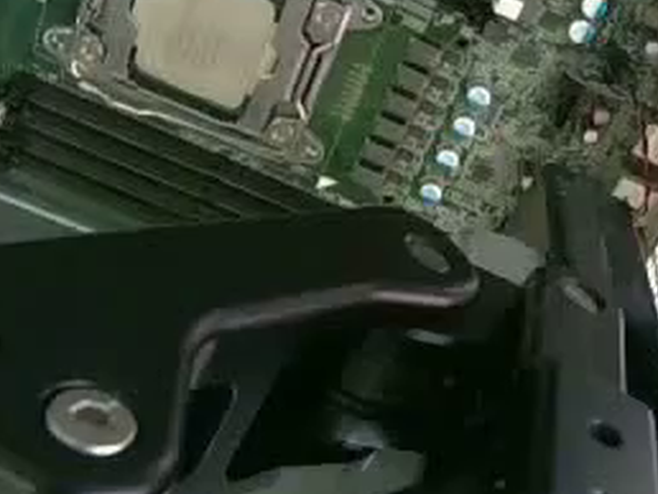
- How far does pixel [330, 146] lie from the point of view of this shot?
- Approximately 37.1 centimetres.
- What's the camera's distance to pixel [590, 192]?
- Approximately 16.2 centimetres.
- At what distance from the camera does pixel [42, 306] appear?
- Approximately 8.8 centimetres.
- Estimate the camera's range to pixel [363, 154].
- Approximately 36.6 centimetres.
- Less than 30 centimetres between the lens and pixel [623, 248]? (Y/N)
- Y.
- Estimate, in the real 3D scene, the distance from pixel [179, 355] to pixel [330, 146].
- Approximately 28.7 centimetres.
